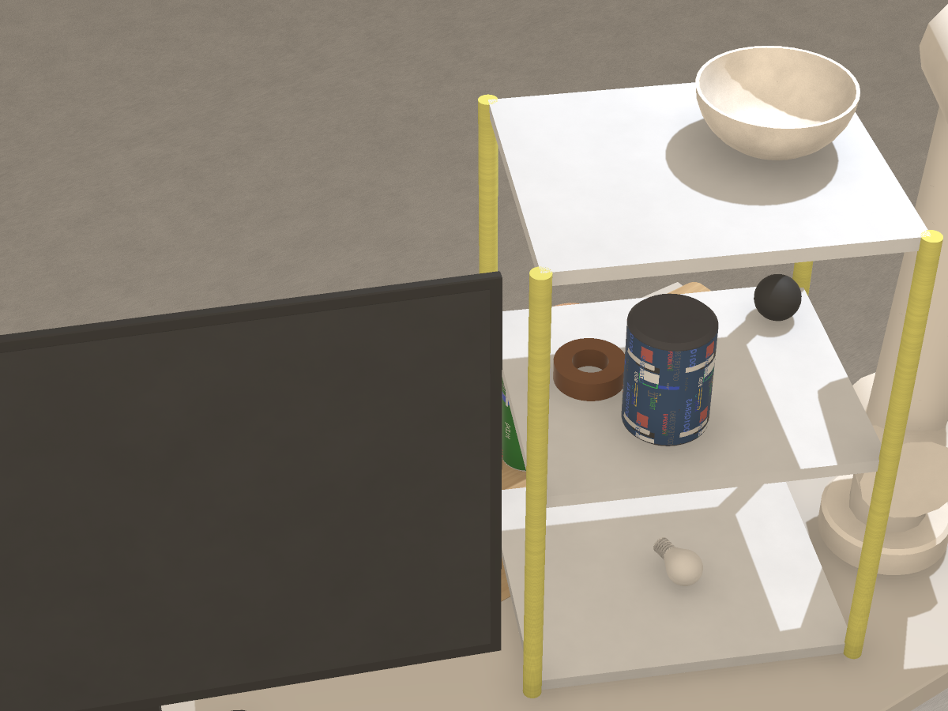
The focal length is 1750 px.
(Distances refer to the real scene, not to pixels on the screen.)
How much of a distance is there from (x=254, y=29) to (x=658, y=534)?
7.975 ft

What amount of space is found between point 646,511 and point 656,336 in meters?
0.366

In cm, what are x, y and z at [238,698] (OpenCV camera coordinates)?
(-21.0, 30.6, 155.9)

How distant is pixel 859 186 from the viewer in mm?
1358

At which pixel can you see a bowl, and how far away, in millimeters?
(776,100), 1436 millimeters

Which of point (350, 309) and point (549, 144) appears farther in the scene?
point (549, 144)

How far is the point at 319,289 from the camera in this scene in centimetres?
311.0

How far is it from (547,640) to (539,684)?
0.055 meters

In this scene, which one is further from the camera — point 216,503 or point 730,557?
point 730,557

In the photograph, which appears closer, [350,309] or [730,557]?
[350,309]

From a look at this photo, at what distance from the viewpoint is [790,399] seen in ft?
4.944

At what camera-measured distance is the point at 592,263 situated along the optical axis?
128.1 centimetres

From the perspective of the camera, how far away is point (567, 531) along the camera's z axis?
170.2cm

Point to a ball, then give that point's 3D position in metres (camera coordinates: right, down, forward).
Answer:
[777,297], at (0.272, -0.052, 1.564)

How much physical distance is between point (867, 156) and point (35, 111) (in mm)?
2537

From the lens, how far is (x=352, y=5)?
12.933ft

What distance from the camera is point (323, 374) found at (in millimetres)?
1209

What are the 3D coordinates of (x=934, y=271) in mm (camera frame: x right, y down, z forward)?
(347, -63, 1317)

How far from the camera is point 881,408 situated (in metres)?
1.593
